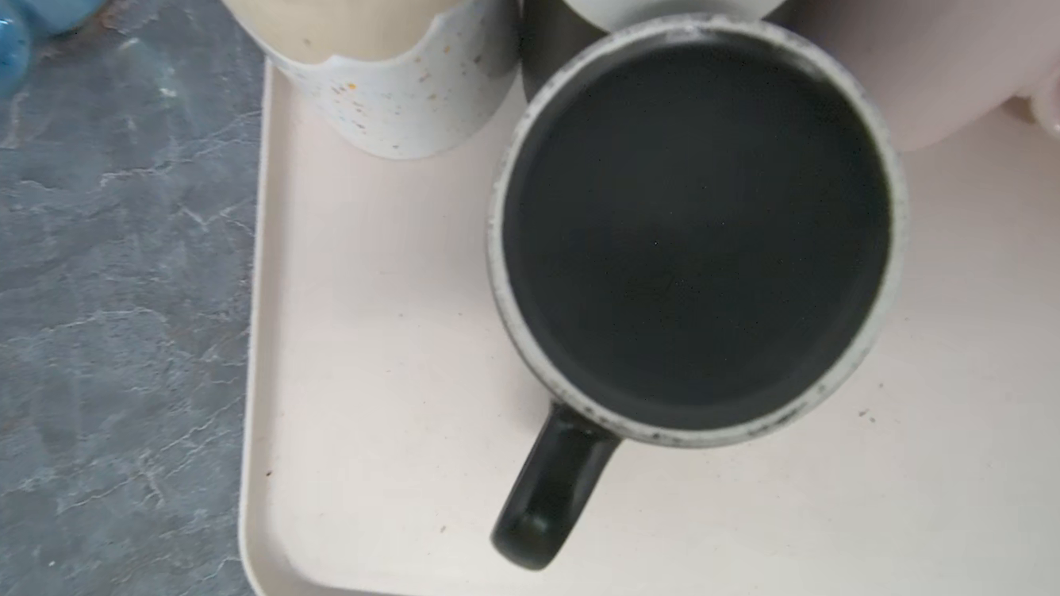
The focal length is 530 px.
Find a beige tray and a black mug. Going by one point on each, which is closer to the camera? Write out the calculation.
Beige tray: at (994, 543), depth ≈ 18.0 cm
Black mug: at (697, 209), depth ≈ 10.4 cm
Comparison: 10.4 < 18.0
Answer: black mug
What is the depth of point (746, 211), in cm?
10.3
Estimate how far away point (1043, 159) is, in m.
0.18
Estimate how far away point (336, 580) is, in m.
0.21
